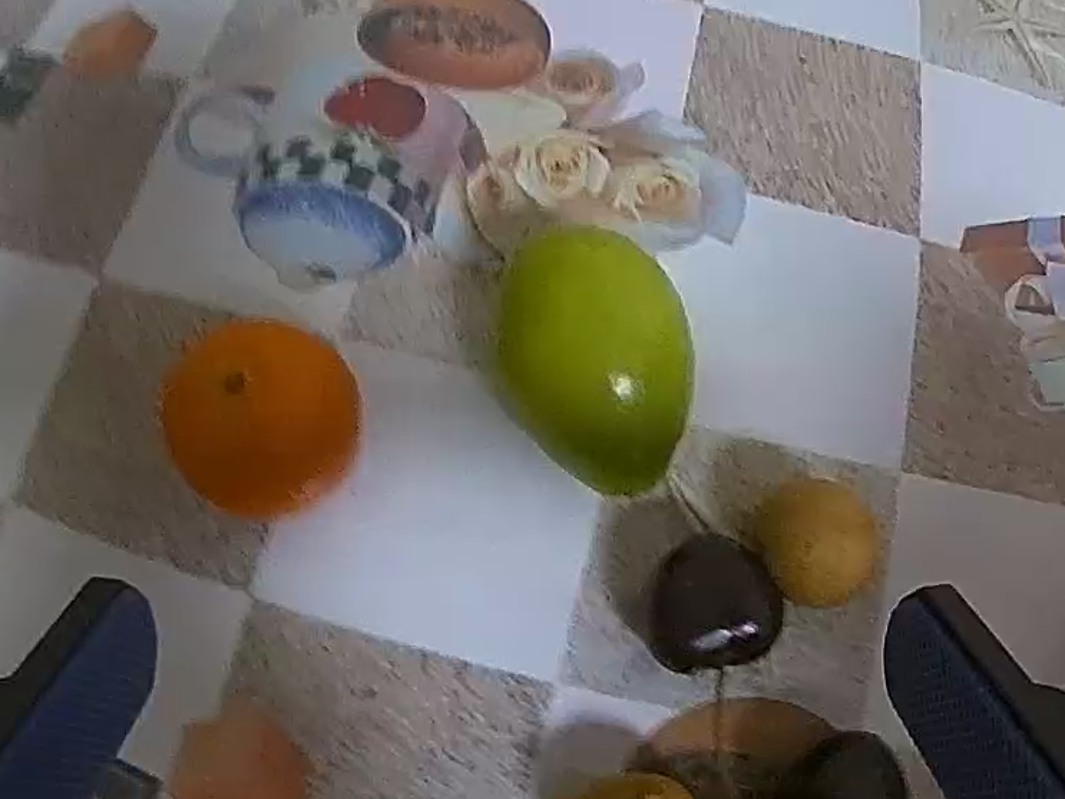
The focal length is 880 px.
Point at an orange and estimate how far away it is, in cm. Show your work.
Pixel: (263, 408)
Edges: (207, 334), (316, 498)
Size in pixels = √((316 - 207)² + (498 - 334)²) = 197 px
Actual size ≈ 3.8 cm
Distance from the camera = focal length × actual size / size in pixels = 880 × 3.8 / 197 = 17.0 cm
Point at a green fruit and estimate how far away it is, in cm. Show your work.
Pixel: (597, 362)
Edges: (594, 228), (594, 488)
Size in pixels = 488 - 228 = 260 px
Actual size ≈ 5.0 cm
Distance from the camera = focal length × actual size / size in pixels = 880 × 5.0 / 260 = 16.9 cm
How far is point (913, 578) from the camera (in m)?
0.173
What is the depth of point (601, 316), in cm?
16.2
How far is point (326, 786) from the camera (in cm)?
15.7
